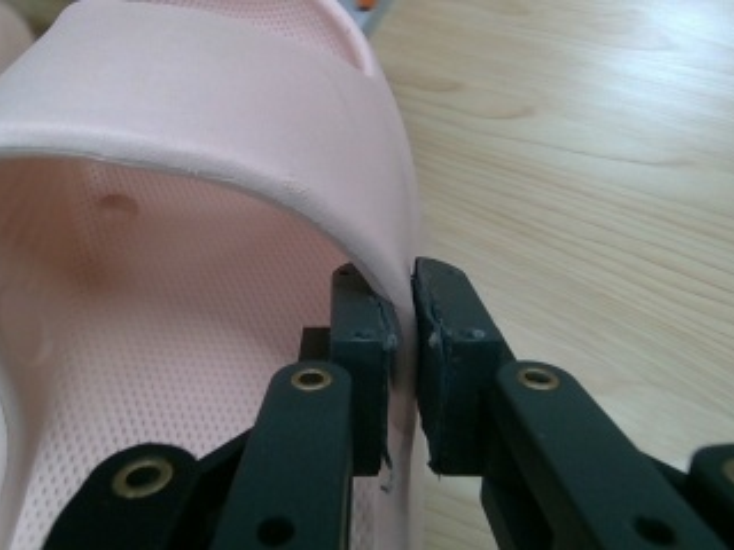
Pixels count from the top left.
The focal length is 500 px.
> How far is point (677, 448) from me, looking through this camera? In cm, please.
15.9
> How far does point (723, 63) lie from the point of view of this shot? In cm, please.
22.3
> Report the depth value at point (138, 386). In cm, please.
13.1
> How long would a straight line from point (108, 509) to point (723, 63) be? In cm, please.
27.9
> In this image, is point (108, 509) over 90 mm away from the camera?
no
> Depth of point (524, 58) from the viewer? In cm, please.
22.9
